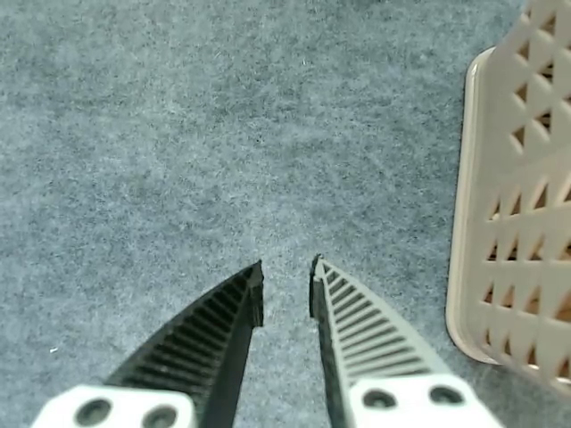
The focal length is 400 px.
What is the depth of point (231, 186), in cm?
19.2
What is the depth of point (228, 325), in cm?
10.2
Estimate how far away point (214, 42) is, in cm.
20.2
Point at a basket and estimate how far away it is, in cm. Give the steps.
Location: (517, 204)
Edges: (508, 34), (508, 365)
Span in the image = 365 - 34 = 331 px
Real span ≈ 12.0 cm
Depth = focal length · real span / span in the image = 400 · 12.0 / 331 = 14.5 cm
